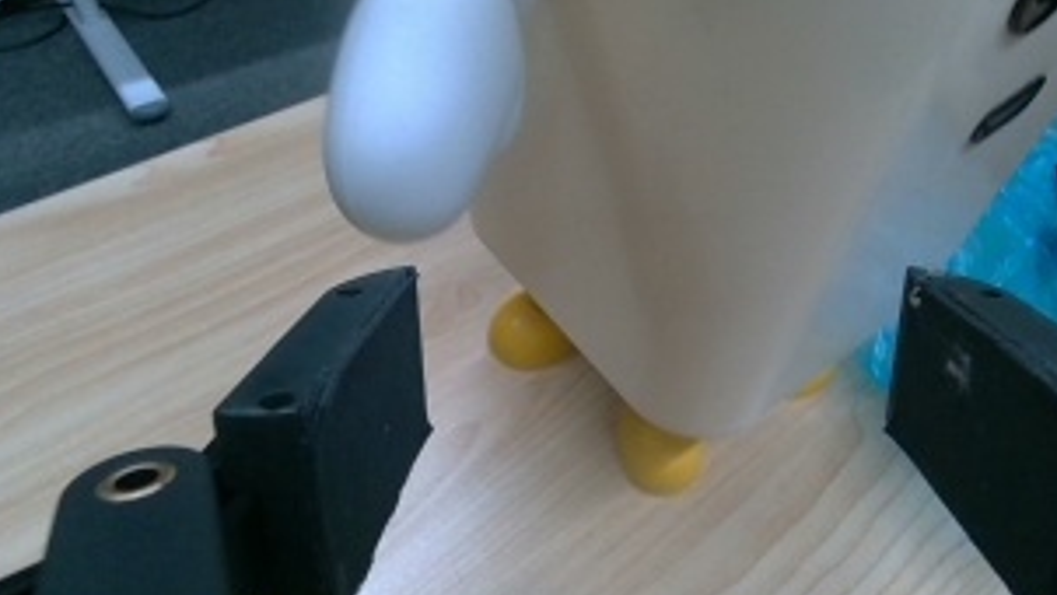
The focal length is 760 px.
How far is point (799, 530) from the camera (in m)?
0.293
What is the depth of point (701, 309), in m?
0.190
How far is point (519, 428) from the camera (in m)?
0.313
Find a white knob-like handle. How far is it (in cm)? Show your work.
Position in the image: (428, 75)
Edge pixels: (337, 57), (522, 94)
Apparent span = sqrt((522 - 337)^2 + (94 - 57)^2) = 189 px
Real span: about 3.0 cm
Distance from the camera = focal length * real span / apparent span = 760 * 3.0 / 189 = 12.1 cm
